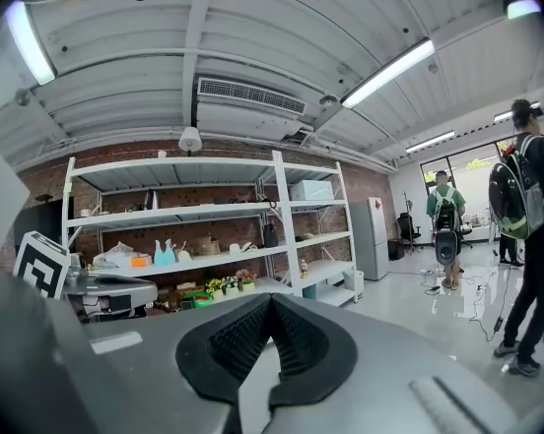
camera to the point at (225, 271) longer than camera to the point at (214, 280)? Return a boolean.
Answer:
True
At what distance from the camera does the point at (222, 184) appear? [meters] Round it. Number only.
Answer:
1.7
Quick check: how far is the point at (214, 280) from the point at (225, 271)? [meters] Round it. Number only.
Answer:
0.4
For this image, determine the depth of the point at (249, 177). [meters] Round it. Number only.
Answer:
1.7
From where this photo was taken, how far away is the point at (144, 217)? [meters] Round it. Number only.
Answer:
0.8
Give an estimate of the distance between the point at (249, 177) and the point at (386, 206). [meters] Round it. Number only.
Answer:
4.2
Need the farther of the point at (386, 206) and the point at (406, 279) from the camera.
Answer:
point at (386, 206)
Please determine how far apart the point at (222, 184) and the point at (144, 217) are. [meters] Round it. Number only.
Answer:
1.0
